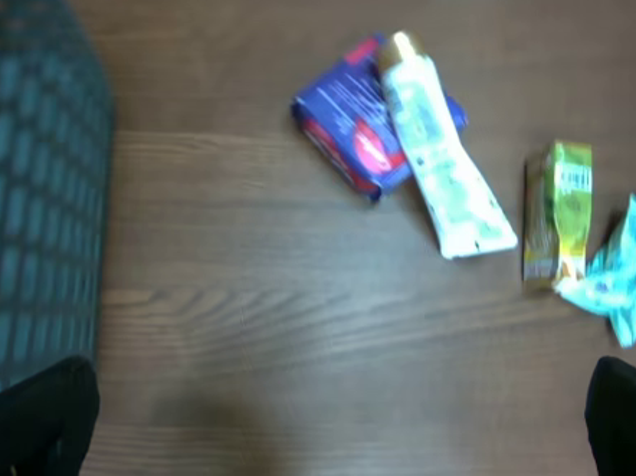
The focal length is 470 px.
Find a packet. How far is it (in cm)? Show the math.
Location: (557, 168)
Edge pixels: (555, 283), (560, 141)
Size in the image = sqrt((560 - 555)**2 + (283 - 141)**2) = 142 px
Actual size ~ 13.4 cm
Depth = focal length * actual size / size in the image = 470 * 13.4 / 142 = 44.4 cm
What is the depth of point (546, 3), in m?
0.544
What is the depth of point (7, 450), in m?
0.071
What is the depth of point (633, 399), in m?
0.075
